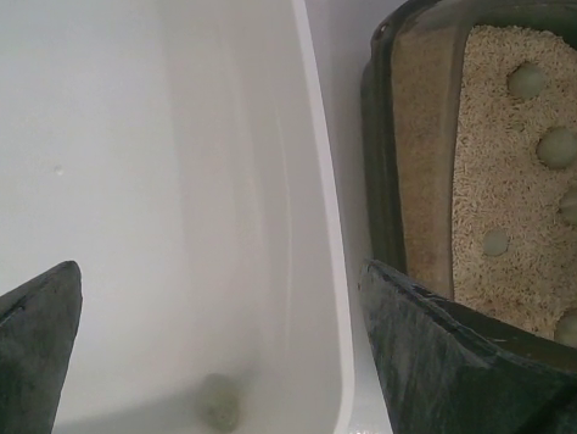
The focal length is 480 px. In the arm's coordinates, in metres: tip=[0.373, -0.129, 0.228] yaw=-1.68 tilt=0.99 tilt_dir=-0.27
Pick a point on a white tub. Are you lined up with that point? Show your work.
White tub: at (89, 93)
Spot straight below the gripper: (155, 266)
Error right in the image ~ -0.049 m
Error up in the image ~ 0.126 m
Image right, in the arm's axes = (cos(yaw), sin(yaw)) = (cos(-1.68), sin(-1.68)) = (-0.109, -0.994)
Image up, in the arm's axes = (-sin(yaw), cos(yaw)) = (0.994, -0.109)
Move = error right * image right + error up * image up = -0.049 * (-0.109, -0.994) + 0.126 * (0.994, -0.109) = (0.131, 0.035) m
New position = tip + move = (0.373, -0.129) + (0.131, 0.035) = (0.504, -0.094) m
Length of the move = sqrt(0.131**2 + 0.035**2) = 0.136 m
Lined up (within 0.02 m)? 0.136 >= 0.02, so no
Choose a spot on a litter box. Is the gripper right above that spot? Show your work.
Litter box: at (437, 22)
Spot straight below the gripper: (155, 266)
Error right in the image ~ 0.178 m
Error up in the image ~ 0.162 m
Image right, in the arm's axes = (cos(yaw), sin(yaw)) = (cos(-1.68), sin(-1.68)) = (-0.109, -0.994)
Image up, in the arm's axes = (-sin(yaw), cos(yaw)) = (0.994, -0.109)
Move = error right * image right + error up * image up = 0.178 * (-0.109, -0.994) + 0.162 * (0.994, -0.109) = (0.142, -0.195) m
New position = tip + move = (0.373, -0.129) + (0.142, -0.195) = (0.515, -0.324) m
Length of the move = sqrt(0.142**2 + (-0.195)**2) = 0.241 m
Lined up (within 0.02 m)? 0.241 >= 0.02, so no
